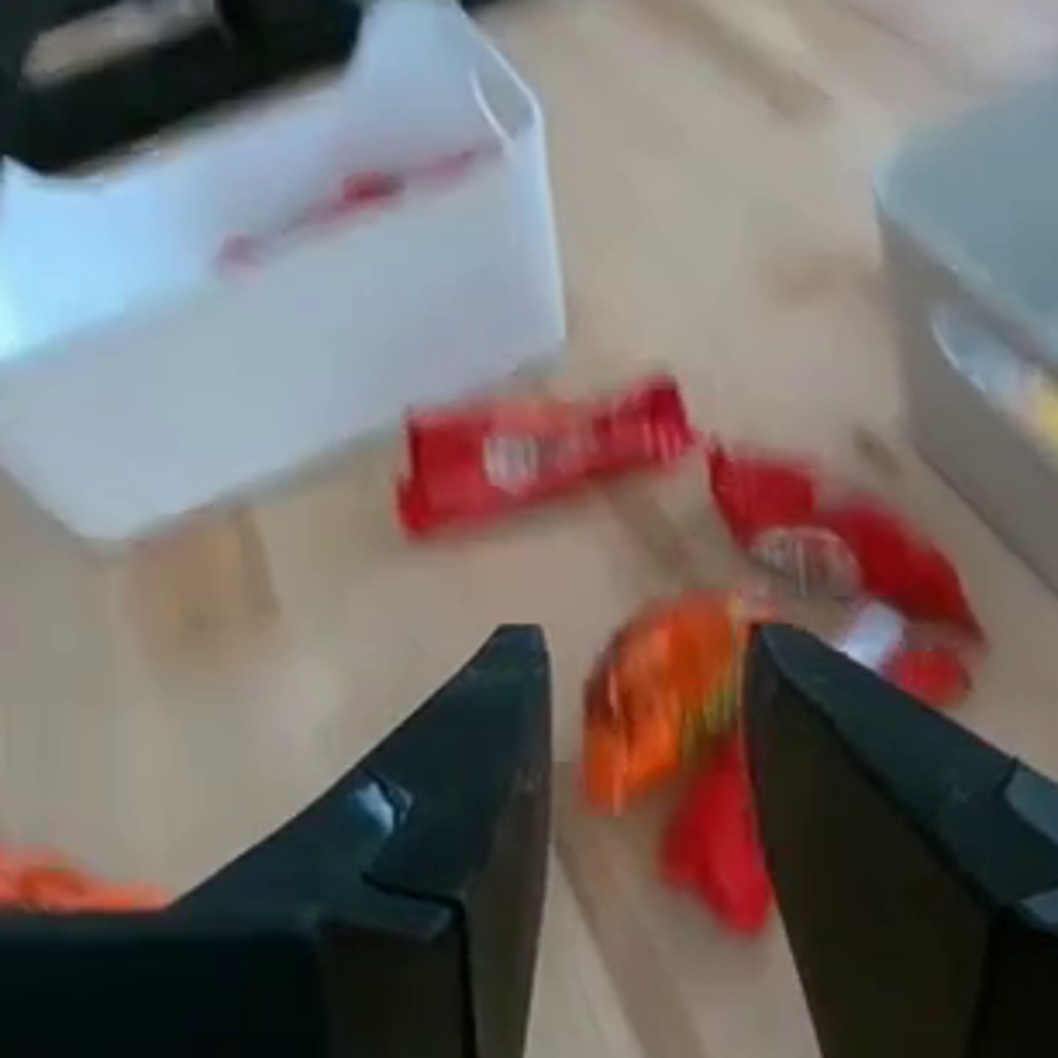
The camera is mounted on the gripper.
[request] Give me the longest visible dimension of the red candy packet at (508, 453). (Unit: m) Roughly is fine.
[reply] 0.09 meters
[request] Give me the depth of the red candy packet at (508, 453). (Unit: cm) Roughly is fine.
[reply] 33 centimeters
